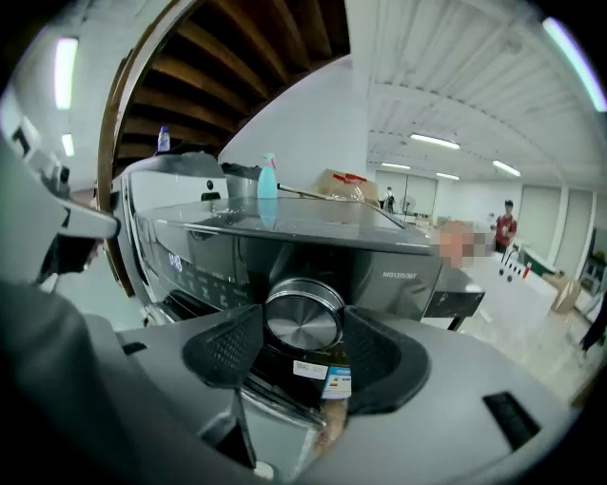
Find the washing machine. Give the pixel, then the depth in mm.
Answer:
(313, 238), 101 mm

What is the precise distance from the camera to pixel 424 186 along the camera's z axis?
4687 mm

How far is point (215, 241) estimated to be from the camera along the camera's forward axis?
0.12 m

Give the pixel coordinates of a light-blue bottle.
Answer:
(270, 181)

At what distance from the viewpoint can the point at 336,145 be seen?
1.34 metres

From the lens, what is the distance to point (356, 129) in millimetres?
1330

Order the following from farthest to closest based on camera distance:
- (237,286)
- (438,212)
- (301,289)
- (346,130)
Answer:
(438,212) > (346,130) > (237,286) > (301,289)

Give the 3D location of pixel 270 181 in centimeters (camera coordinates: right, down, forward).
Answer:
(-12.9, -24.0, 53.2)

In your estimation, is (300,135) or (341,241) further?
(300,135)

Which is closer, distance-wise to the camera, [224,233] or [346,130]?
[224,233]

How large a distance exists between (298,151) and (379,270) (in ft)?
5.36

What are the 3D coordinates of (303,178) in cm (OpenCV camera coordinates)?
(-0.6, -70.1, 149.2)

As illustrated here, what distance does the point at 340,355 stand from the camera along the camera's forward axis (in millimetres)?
122

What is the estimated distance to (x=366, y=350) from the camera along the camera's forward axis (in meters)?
0.06

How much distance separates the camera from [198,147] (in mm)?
551

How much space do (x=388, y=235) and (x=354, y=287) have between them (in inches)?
1.87

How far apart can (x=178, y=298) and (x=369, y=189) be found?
1.51m

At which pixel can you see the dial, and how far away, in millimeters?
[303,318], 97 millimeters

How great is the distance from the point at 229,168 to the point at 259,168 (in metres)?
0.27

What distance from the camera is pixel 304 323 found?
0.10 metres

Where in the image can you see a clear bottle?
(163,141)
